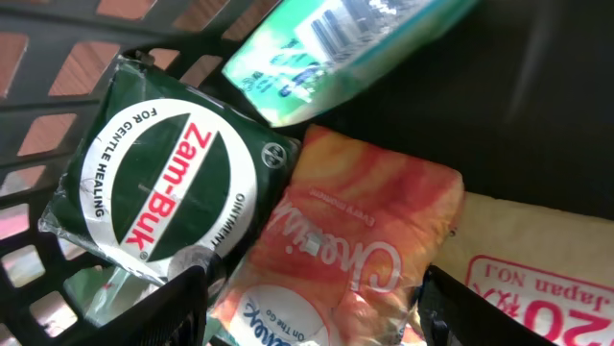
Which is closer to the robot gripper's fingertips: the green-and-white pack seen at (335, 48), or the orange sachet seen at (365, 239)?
orange sachet

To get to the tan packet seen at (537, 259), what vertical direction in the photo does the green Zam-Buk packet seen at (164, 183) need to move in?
down

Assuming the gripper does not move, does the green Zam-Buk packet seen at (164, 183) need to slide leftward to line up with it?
No

